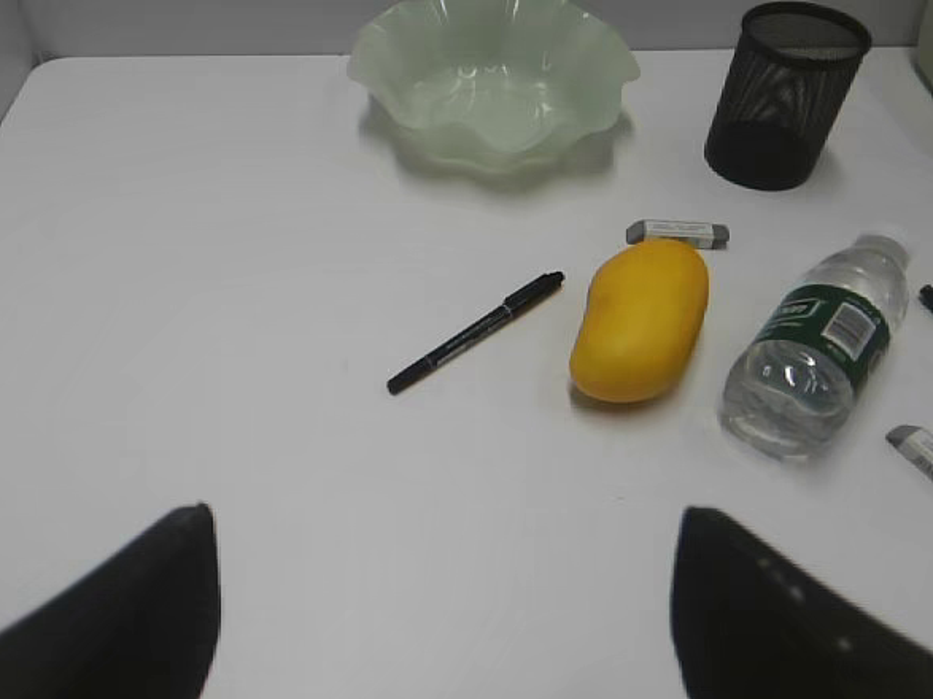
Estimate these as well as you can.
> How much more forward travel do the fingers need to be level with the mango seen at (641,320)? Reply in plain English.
Ignoring sideways offset, the mango seen at (641,320) is ahead of the fingertips along the approach axis by 0.294 meters.
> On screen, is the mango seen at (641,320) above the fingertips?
Yes.
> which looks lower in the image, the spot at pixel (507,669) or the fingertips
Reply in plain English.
The spot at pixel (507,669) is lower in the image.
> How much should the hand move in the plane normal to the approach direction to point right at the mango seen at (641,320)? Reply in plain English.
In the gripper's frame, pointing the fingers straight at the mango seen at (641,320) calls for a shift of 0.110 meters right and 0.056 meters down.
